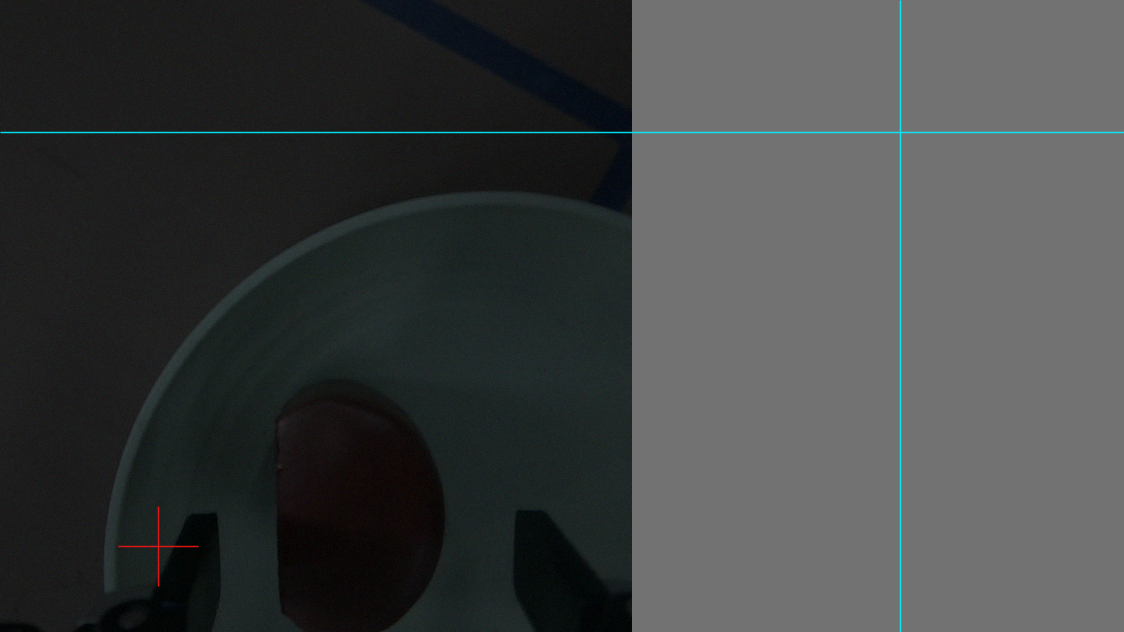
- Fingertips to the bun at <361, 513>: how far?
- approx. 1.1 cm
